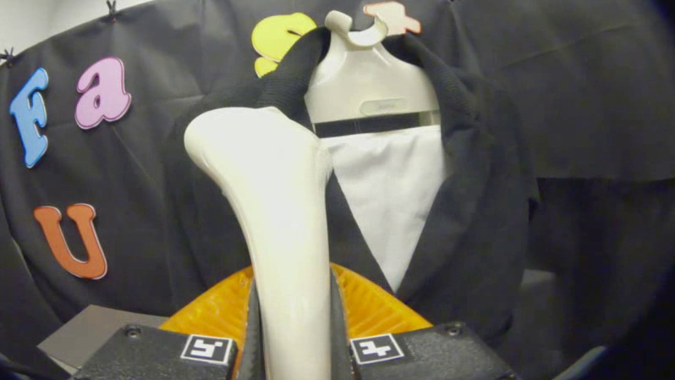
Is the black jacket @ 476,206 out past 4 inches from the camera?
Yes.

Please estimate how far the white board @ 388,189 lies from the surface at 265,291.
I'd say 5.9 inches.

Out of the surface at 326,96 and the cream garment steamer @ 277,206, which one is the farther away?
The more distant is the surface at 326,96.

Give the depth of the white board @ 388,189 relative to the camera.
The camera is 9.0 inches from the white board @ 388,189.

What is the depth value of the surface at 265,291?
It's about 4.3 inches away.

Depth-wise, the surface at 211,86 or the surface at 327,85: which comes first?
Pretty sure it's the surface at 327,85.

